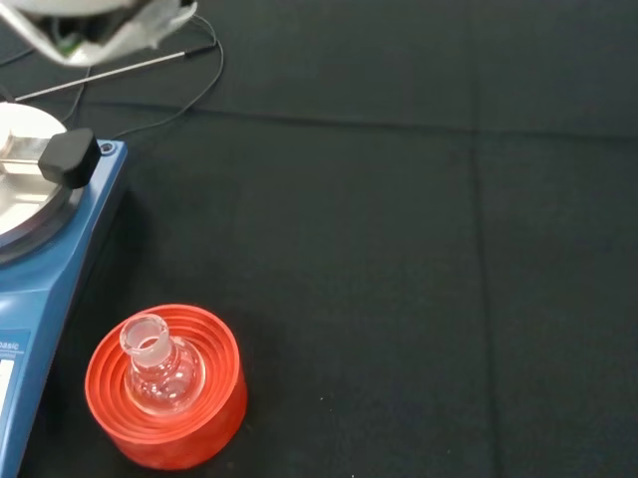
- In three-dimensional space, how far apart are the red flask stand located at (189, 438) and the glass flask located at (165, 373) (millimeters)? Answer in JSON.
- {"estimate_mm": 41}
